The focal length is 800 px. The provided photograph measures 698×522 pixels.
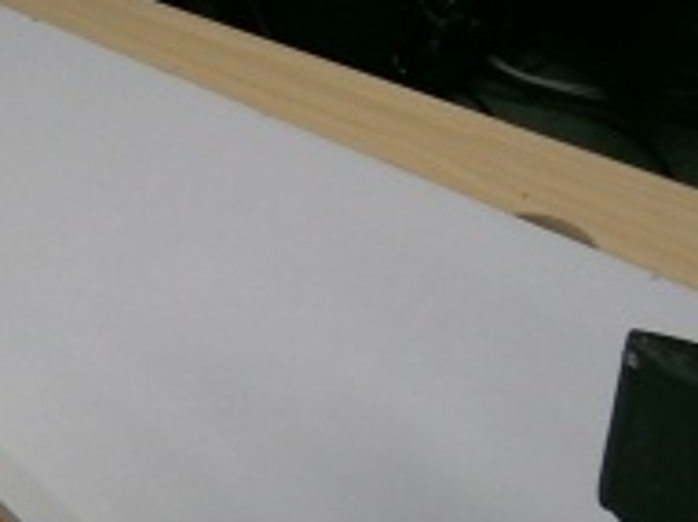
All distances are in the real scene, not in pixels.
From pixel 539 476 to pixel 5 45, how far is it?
15.67 inches

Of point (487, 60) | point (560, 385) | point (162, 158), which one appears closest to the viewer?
point (560, 385)

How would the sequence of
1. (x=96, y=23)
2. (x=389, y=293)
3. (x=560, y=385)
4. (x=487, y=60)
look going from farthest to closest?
(x=487, y=60), (x=96, y=23), (x=389, y=293), (x=560, y=385)

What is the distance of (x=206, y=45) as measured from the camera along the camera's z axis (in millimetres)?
512

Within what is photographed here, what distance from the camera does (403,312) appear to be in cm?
31.5

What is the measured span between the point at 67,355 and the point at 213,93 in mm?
197

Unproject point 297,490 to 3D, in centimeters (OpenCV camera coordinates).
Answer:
(-1.7, 7.3, 25.2)

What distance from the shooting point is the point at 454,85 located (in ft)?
5.635

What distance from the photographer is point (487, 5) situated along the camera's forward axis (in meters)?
1.667

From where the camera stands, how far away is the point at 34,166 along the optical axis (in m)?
0.379

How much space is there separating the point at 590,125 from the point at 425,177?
4.338ft

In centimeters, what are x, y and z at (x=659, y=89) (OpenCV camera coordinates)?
(51.0, -28.7, 148.1)

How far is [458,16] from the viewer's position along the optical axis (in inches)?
63.91

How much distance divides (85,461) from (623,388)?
0.201m

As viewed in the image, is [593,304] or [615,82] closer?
[593,304]

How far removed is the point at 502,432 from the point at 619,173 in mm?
198

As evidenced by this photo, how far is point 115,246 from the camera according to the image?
1.103 ft

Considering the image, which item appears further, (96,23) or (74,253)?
(96,23)

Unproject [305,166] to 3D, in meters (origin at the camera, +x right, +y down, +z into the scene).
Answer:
(-0.022, -0.045, 0.385)

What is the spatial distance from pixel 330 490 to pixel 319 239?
0.406ft

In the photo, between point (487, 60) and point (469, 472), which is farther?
point (487, 60)

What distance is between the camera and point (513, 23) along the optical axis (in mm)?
1738

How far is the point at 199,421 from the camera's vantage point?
269 millimetres
